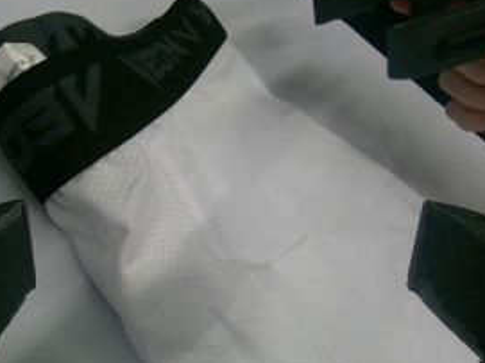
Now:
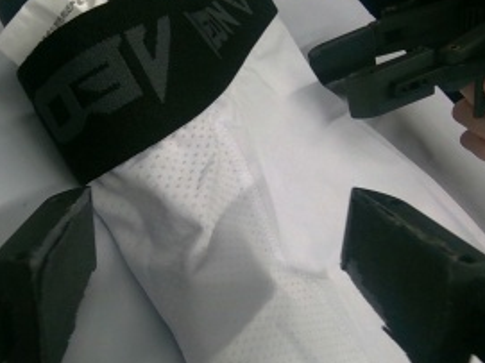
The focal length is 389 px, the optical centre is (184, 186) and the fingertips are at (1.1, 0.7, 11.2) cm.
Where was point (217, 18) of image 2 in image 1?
[166, 51]
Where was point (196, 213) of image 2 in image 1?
[123, 218]
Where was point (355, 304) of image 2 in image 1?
[299, 289]
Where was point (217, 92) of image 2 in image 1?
[150, 118]
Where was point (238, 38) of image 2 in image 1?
[186, 66]
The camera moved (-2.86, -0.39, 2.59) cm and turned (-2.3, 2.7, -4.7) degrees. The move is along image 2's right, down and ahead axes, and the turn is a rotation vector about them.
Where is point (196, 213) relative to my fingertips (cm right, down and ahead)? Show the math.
In image 1: (123, 218)
Lens distortion: small
Without the rotation = (123, 218) rotated by (2.3, -2.7, 4.7) degrees = (102, 197)
Shift in x = 102 − 196 = -94 px
Pixels from centre = 102 − 184 = -82 px
Depth = (focal length × move right − pixels from centre × move ahead) / shift = (389 × (-2.86) − (-82) × 2.59) / (-94) = (-1112.54 − (-212.38)) / (-94) = -900.16 / (-94) = 9.6 cm
Right of the camera = (x − centre x) × depth / focal length = (196 − 184) × 9.6 / 389 = 0.3 cm
Down from the camera = (y − centre y) × depth / focal length = (213 − 186) × 9.6 / 389 = 0.7 cm
From the fingertips = (right, down, depth) − fingertips = (0.3, 0.7, 9.6) − (1.1, 0.7, 11.2) = (-0.8, 0.0, -1.6) cm
Would the fingertips close on that exact spot? yes
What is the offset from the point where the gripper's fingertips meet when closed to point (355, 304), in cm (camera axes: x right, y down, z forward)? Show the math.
In image 1: (299, 289)
Lens distortion: small
Without the rotation = (299, 289) rotated by (2.3, -2.7, 4.7) degrees = (270, 279)
Shift in x = 270 − 355 = -85 px
Pixels from centre = 270 − 184 = 86 px
Depth = (focal length × move right − pixels from centre × move ahead) / shift = (389 × (-2.86) − 86 × 2.59) / (-85) = (-1112.54 − 222.74) / (-85) = -1335.28 / (-85) = 15.7 cm
Right of the camera = (x − centre x) × depth / focal length = (355 − 184) × 15.7 / 389 = 6.9 cm
Down from the camera = (y − centre y) × depth / focal length = (304 − 186) × 15.7 / 389 = 4.8 cm
From the fingertips = (right, down, depth) − fingertips = (6.9, 4.8, 15.7) − (1.1, 0.7, 11.2) = (5.8, 4.1, 4.5) cm
Would the fingertips close on that exact spot? no
